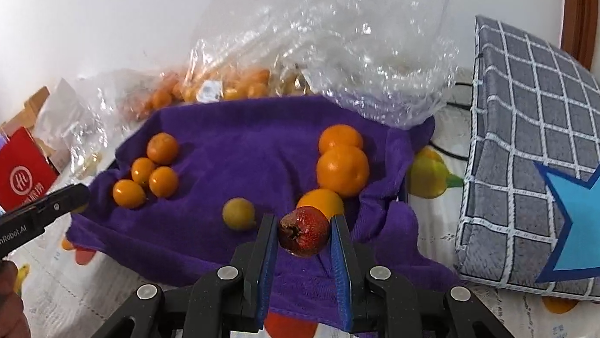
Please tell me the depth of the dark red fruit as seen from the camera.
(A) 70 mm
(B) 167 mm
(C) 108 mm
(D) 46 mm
C
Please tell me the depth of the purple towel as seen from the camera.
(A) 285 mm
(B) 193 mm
A
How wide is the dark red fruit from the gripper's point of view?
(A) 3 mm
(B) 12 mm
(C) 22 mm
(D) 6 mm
C
